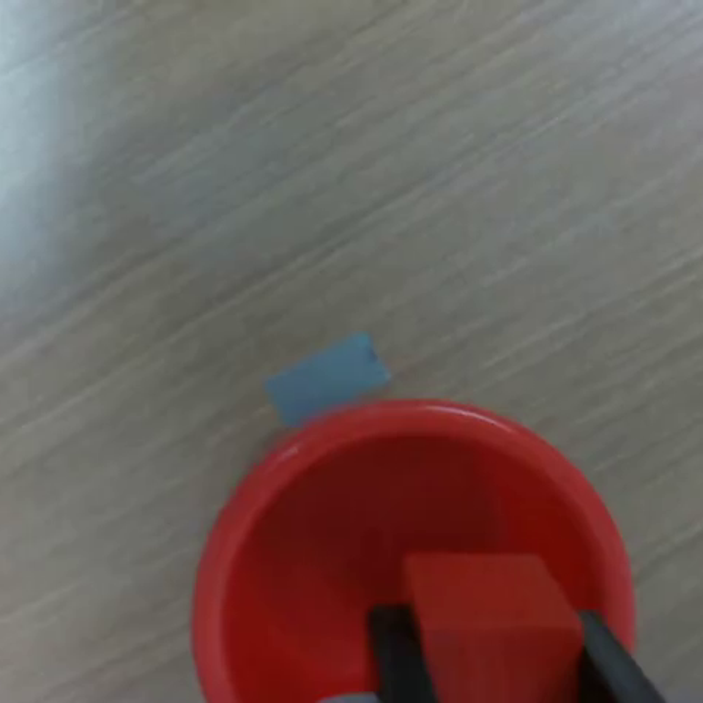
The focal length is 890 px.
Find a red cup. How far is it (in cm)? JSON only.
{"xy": [380, 482], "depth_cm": 25.9}
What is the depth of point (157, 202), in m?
0.257
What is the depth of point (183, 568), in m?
0.265
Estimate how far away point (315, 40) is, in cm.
25.6
